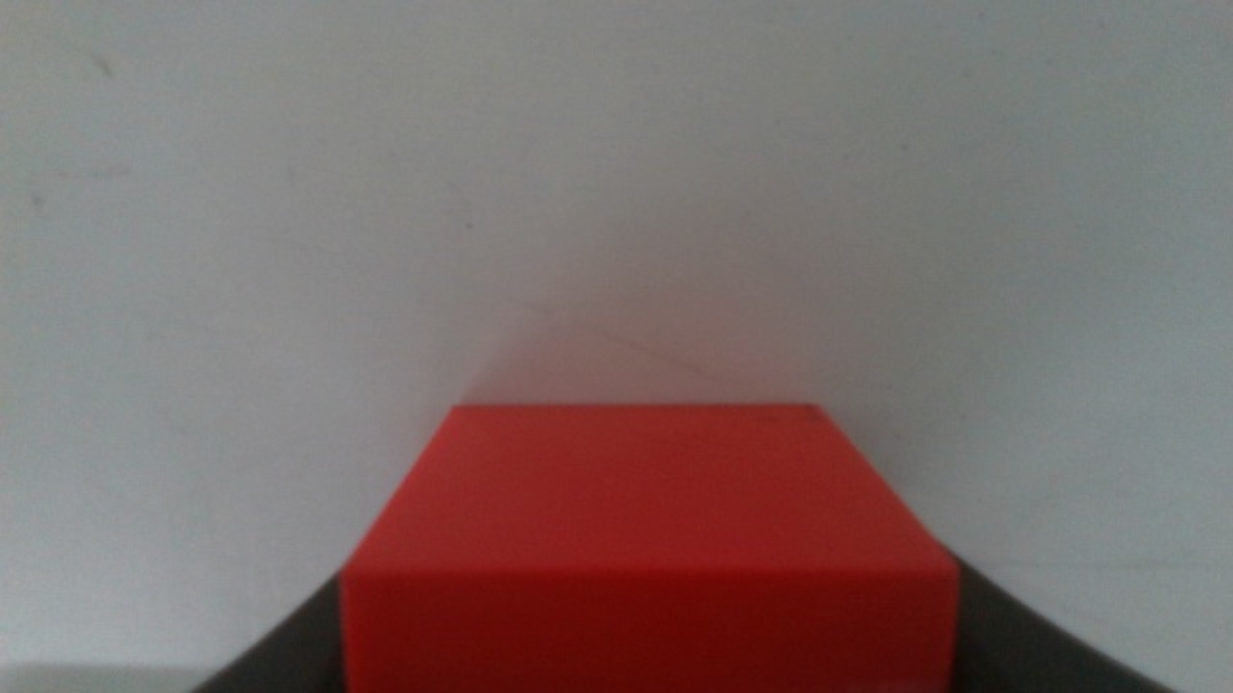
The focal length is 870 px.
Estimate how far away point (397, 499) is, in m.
0.095
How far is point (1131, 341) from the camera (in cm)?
12.5
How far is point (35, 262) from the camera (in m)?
0.115
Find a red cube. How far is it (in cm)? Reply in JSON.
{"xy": [623, 549], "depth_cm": 8.5}
